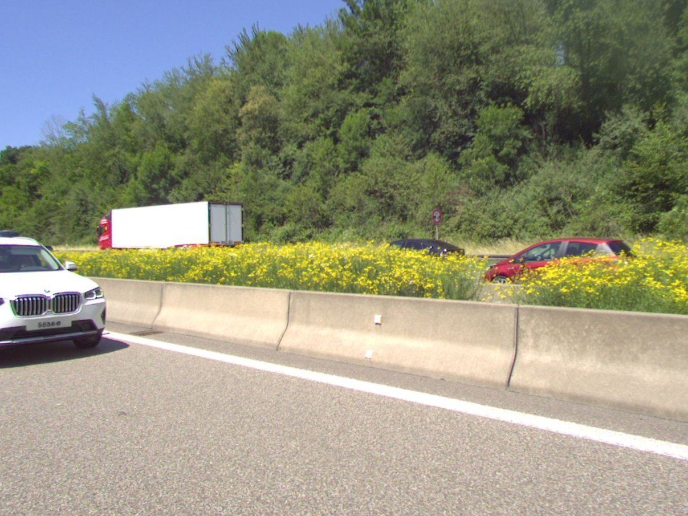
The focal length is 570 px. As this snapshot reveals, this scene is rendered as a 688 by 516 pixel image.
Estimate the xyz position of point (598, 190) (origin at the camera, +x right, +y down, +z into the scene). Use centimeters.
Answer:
(1637, -420, 3600)

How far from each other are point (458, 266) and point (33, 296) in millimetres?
6355

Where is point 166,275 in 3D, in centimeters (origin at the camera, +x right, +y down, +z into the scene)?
(-350, 33, 1133)

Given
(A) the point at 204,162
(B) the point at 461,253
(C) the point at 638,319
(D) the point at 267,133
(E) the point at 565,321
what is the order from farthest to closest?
(A) the point at 204,162
(D) the point at 267,133
(B) the point at 461,253
(E) the point at 565,321
(C) the point at 638,319

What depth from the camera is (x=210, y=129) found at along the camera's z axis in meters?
64.9

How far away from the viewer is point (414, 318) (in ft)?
21.7

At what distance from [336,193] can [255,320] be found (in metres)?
41.1

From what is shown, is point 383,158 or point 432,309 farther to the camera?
point 383,158

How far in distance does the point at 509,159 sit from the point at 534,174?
4.31 m

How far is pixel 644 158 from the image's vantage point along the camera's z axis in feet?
101

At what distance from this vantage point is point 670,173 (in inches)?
1134

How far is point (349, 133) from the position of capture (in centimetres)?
5004

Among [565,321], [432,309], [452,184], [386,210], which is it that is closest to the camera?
[565,321]

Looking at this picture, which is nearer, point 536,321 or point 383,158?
point 536,321

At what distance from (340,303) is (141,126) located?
258ft

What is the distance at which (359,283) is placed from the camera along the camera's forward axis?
24.8 feet

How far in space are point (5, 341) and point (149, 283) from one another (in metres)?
2.45

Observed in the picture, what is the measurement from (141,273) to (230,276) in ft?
10.2

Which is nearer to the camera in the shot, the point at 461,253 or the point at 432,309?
the point at 432,309

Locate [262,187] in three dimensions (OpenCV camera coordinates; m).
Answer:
(-7.82, -6.57, 54.76)

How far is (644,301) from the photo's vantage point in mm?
5646

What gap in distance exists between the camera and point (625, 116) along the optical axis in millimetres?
36996

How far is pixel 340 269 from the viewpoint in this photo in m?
8.30
